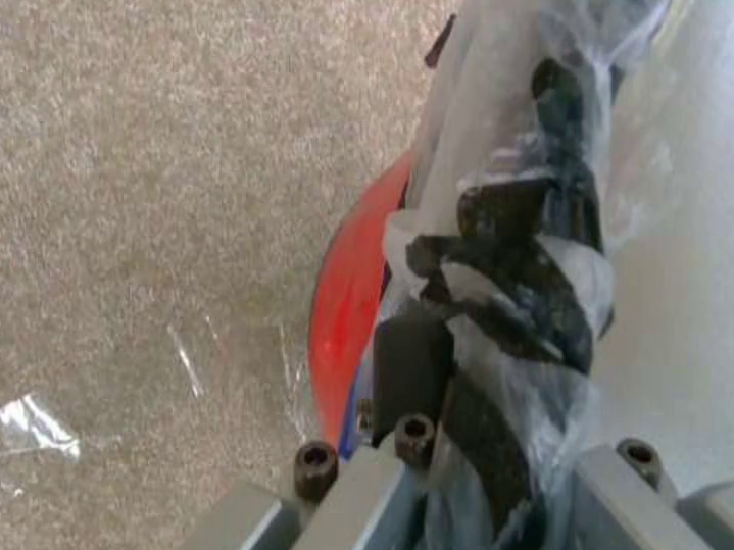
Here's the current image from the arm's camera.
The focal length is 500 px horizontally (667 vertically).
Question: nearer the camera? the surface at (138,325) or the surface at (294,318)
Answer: Between the surface at (138,325) and the surface at (294,318), the one more in the foreground is the surface at (138,325).

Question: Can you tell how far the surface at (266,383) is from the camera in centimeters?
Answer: The surface at (266,383) has a depth from the camera of 38.9 cm.

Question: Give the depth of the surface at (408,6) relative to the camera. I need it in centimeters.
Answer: Judging by eye, the surface at (408,6) is 48.8 cm from the camera.

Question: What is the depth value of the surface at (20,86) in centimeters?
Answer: The z-distance from the camera to the surface at (20,86) is 34.6 cm.

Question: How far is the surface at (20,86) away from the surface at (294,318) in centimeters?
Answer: Taking depth into account, the surface at (20,86) and the surface at (294,318) are 21.9 cm apart.

